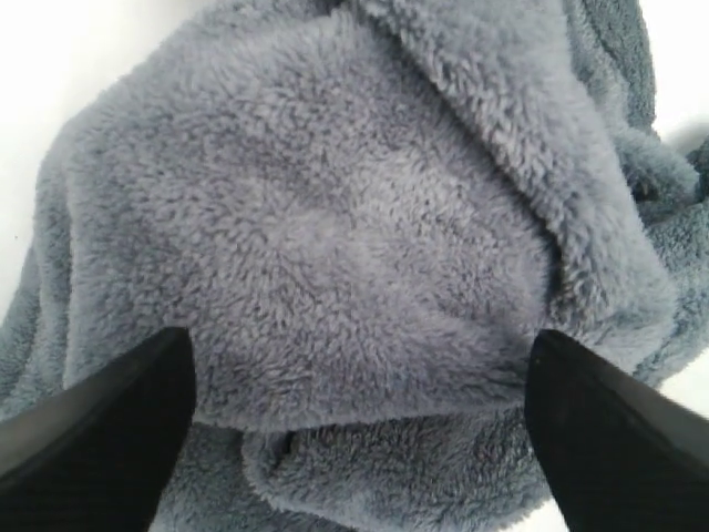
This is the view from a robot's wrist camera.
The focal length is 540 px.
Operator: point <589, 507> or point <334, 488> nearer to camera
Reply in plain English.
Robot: Going with point <589, 507>.
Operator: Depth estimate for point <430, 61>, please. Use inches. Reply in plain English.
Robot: Depth: 4.2 in.
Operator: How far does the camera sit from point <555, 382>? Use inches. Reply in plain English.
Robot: About 4.2 in.
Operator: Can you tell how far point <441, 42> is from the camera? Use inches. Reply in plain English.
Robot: Close to 4.1 in.
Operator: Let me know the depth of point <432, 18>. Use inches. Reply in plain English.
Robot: 4.1 in from the camera.
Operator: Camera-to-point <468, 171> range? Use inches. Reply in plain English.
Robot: Close to 4.8 in.
